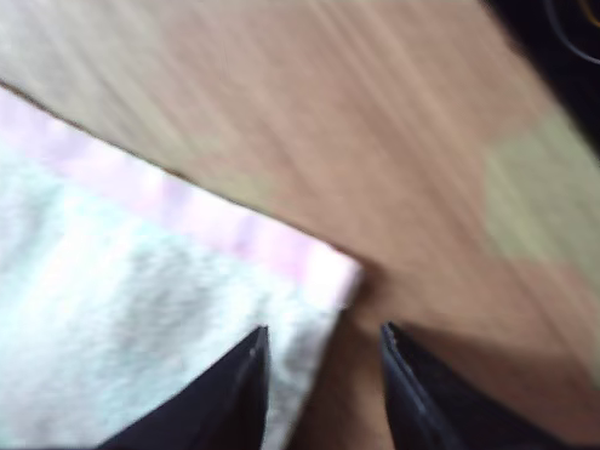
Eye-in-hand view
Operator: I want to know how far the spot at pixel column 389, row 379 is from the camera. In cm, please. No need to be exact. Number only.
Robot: 12
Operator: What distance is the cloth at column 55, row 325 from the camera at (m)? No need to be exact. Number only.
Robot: 0.14
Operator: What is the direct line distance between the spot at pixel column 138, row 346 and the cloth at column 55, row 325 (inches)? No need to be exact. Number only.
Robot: 1
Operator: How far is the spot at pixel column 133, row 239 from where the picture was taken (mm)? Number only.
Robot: 148
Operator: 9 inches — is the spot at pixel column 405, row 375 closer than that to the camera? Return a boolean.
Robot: True
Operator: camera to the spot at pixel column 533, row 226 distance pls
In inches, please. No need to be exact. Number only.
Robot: 5
